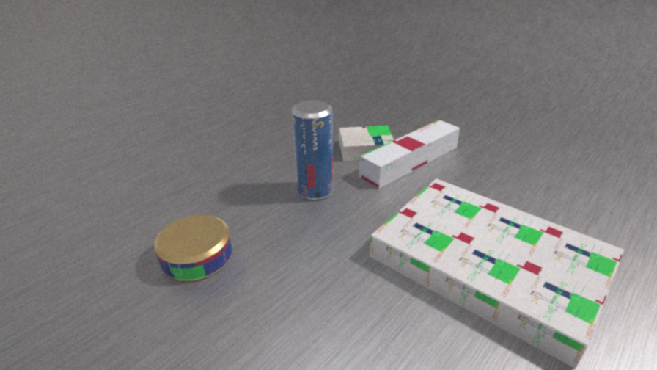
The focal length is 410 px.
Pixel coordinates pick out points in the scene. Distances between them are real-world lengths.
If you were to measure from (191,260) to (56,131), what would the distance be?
0.54 meters

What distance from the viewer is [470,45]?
1.24m

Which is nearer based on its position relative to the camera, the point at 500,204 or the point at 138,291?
the point at 138,291

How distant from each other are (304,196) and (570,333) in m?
0.36

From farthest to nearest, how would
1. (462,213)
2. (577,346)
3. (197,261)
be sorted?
1. (462,213)
2. (197,261)
3. (577,346)

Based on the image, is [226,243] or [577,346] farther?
[226,243]

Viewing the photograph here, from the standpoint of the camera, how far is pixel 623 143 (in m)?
0.72

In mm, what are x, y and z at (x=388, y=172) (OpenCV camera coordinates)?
(90, -19, 617)

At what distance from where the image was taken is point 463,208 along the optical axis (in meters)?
0.52

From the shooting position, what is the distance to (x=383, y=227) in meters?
0.49

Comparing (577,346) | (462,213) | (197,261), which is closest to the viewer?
(577,346)

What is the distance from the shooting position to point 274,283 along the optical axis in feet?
1.53

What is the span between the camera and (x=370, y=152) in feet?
2.08

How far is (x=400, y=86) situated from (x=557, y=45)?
59.9cm

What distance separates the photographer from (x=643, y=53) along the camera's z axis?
1.15 m

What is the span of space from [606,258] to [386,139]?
35.4cm

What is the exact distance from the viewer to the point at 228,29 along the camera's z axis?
1.46 metres

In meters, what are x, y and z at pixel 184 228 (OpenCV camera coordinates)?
(-0.172, 0.052, 0.494)

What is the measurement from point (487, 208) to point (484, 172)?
5.75 inches

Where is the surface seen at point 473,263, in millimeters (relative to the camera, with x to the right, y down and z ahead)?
(154, 84, 440)

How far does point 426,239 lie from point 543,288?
0.413 feet

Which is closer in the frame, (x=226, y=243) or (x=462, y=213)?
(x=226, y=243)

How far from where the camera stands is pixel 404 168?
2.098 feet
